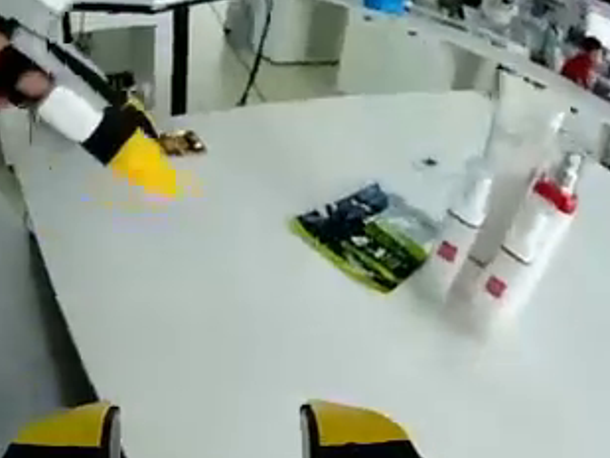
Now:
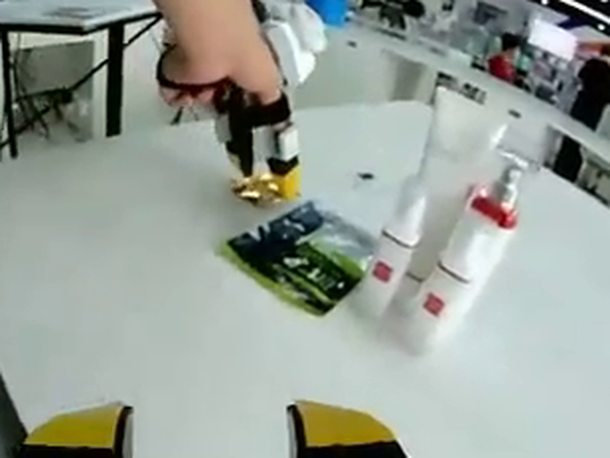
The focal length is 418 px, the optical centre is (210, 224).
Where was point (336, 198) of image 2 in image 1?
[401, 181]
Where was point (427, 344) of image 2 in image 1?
[487, 325]
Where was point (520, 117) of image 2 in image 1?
[577, 113]
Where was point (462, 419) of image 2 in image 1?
[517, 403]
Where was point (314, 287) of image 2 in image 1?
[381, 265]
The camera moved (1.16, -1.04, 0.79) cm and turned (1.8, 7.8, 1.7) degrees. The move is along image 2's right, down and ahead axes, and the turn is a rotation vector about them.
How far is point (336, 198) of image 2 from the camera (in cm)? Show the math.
Same point in image 1: (401, 181)
Lens distortion: too large to triangulate
Depth: about 48.9 cm
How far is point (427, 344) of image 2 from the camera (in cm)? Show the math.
Same point in image 1: (487, 325)
Lens distortion: too large to triangulate
Depth: about 28.2 cm
